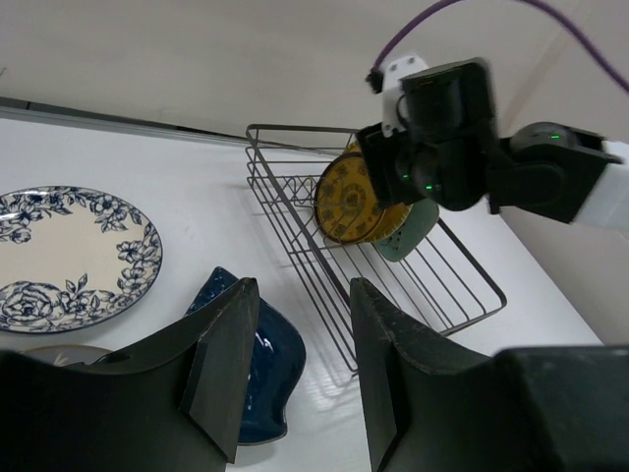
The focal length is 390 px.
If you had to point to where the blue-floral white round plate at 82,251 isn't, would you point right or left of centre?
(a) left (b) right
b
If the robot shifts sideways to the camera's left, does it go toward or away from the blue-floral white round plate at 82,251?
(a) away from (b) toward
b
